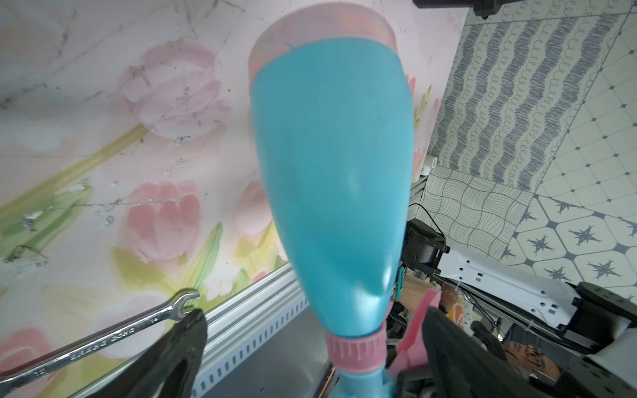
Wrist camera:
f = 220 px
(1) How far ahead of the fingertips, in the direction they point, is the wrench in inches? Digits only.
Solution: 1.7
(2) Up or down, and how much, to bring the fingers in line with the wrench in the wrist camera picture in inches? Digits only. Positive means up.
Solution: -3.7
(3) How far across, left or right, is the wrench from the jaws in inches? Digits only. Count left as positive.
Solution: +7.3
